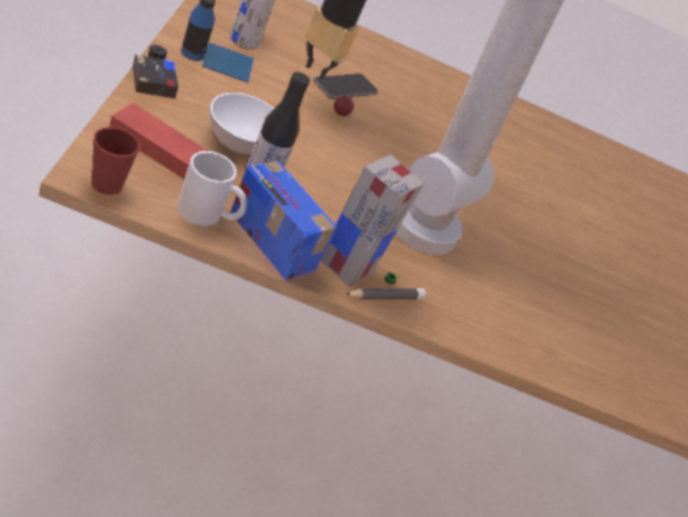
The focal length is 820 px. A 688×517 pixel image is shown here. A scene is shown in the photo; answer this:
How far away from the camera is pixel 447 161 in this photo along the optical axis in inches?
54.31

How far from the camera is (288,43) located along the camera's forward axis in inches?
71.78

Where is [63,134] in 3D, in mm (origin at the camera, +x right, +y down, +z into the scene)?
(-899, -396, 2630)

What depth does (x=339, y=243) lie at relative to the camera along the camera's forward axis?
4.304 ft

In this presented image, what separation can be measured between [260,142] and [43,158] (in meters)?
1.423

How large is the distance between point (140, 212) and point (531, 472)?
61.03 inches

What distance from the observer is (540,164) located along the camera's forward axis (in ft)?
6.125

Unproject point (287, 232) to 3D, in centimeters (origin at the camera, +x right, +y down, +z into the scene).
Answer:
(-8.7, -4.0, 125.5)

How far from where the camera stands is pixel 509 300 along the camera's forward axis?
146.9 centimetres

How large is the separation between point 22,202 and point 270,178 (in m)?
1.342

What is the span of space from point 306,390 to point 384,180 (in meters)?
1.162

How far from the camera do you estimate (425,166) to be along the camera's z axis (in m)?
1.400

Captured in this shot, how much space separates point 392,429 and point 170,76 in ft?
3.958

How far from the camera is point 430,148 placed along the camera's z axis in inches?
68.28

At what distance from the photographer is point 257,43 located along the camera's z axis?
173.5cm

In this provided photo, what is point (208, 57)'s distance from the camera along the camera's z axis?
1.653 metres

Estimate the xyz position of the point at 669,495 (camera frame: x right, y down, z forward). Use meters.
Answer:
(1.002, 0.729, 2.510)

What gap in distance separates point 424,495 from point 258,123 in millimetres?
1146
